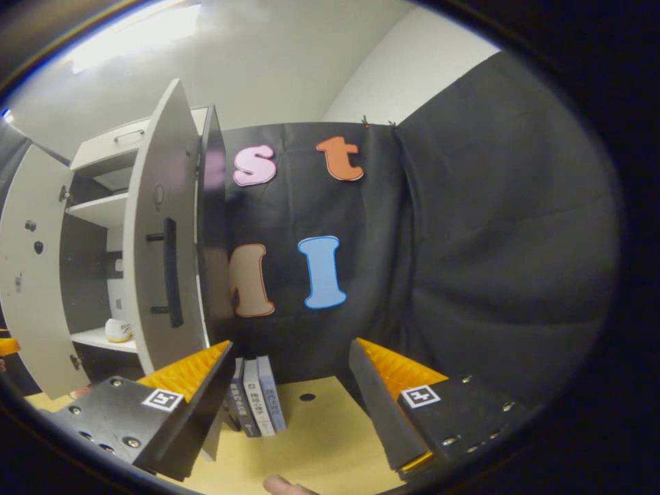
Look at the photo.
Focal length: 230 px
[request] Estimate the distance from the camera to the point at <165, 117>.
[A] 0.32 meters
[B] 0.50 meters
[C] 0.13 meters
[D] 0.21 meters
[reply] D
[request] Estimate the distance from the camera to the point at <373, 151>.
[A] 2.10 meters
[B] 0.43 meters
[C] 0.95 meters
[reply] C
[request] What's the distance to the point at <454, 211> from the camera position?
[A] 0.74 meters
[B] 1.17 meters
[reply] A
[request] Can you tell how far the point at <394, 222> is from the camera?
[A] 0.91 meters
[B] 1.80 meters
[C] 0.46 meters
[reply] A
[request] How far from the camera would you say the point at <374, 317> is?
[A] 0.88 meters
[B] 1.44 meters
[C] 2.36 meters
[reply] A
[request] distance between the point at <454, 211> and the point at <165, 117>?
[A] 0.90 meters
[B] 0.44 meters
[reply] A
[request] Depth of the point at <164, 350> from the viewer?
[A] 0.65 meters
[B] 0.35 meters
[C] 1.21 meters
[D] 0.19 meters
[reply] D
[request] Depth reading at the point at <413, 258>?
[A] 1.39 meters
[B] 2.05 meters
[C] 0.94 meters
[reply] C
